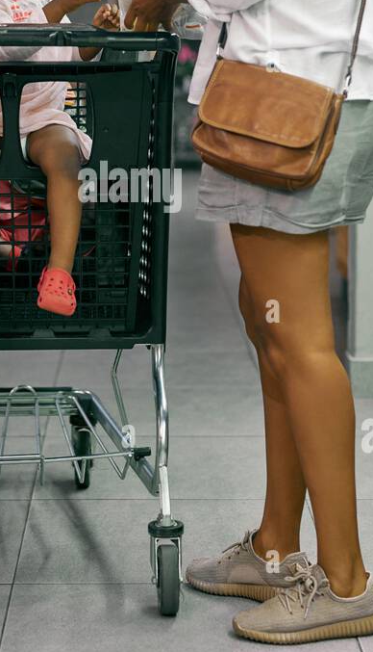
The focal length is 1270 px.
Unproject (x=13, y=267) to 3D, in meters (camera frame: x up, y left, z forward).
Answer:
(0.11, 0.32, 2.34)

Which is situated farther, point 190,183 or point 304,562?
point 190,183

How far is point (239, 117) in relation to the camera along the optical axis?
2037mm

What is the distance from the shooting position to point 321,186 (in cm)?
208

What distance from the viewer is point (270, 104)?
201 centimetres

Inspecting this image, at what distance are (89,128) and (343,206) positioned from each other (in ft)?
1.81

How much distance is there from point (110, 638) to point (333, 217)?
32.3 inches

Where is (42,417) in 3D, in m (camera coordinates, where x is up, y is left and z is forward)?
(-0.26, 0.41, 3.61)

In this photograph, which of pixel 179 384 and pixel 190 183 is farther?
pixel 190 183

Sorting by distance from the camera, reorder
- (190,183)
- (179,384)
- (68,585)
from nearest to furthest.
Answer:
(68,585)
(179,384)
(190,183)

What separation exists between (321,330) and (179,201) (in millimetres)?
6583

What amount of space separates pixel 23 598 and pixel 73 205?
29.1 inches

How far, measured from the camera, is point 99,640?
2229mm

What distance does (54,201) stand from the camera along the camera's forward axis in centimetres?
227

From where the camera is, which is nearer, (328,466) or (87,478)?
(328,466)

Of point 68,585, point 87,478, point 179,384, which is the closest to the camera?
point 68,585

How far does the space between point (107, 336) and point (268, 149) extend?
0.50 meters

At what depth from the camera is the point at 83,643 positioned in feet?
7.28

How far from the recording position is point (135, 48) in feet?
6.92

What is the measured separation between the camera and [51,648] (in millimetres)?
2198

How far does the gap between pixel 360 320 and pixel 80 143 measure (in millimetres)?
1518

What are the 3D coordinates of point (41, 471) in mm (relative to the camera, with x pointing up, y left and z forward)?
(-271, 271, 2396)

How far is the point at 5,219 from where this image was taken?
234 centimetres
